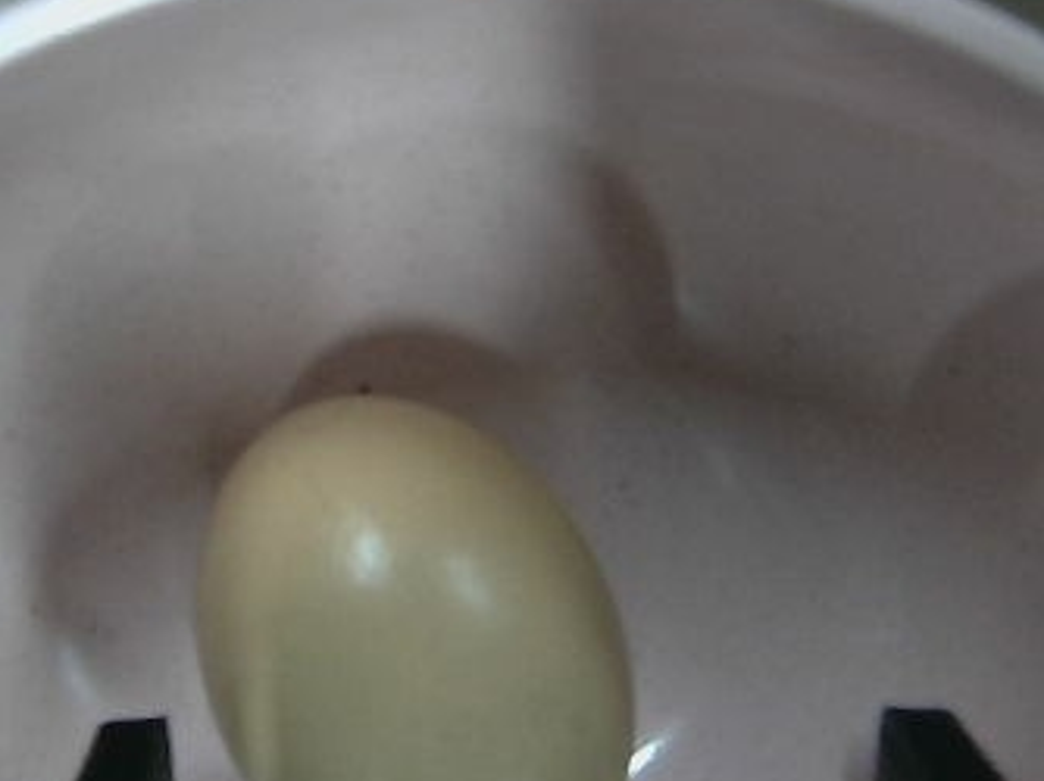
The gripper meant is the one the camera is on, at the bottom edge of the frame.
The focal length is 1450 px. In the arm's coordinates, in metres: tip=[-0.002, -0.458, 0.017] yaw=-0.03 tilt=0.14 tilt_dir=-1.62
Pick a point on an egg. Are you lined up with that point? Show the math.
Egg: at (407, 620)
Going straight down, the gripper lands at: (517, 776)
Error right in the picture: about -0.012 m
Error up in the picture: about 0.028 m
Picture right, in the arm's axes = (cos(yaw), sin(yaw)) = (cos(-0.03), sin(-0.03)) = (1.000, -0.030)
Picture up, in the arm's axes = (-sin(yaw), cos(yaw)) = (0.030, 1.000)
Move = error right * picture right + error up * picture up = -0.012 * (1.000, -0.030) + 0.028 * (0.030, 1.000) = (-0.011, 0.028) m
Goal = tip + move = (-0.002, -0.458) + (-0.011, 0.028) = (-0.013, -0.430) m
Distance to move = sqrt((-0.011)^2 + 0.028^2) = 0.030 m
Lined up (within 0.02 m)? 0.030 >= 0.02, so no
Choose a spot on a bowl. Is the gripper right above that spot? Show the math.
Bowl: at (929, 385)
Going straight down, the gripper lands at: (517, 776)
Error right in the picture: about 0.041 m
Error up in the picture: about 0.047 m
Picture right, in the arm's axes = (cos(yaw), sin(yaw)) = (cos(-0.03), sin(-0.03)) = (1.000, -0.030)
Picture up, in the arm's axes = (-sin(yaw), cos(yaw)) = (0.030, 1.000)
Move = error right * picture right + error up * picture up = 0.041 * (1.000, -0.030) + 0.047 * (0.030, 1.000) = (0.042, 0.046) m
Goal = tip + move = (-0.002, -0.458) + (0.042, 0.046) = (0.040, -0.412) m
Distance to move = sqrt(0.042^2 + 0.046^2) = 0.062 m
Lined up (within 0.02 m)? 0.062 >= 0.02, so no
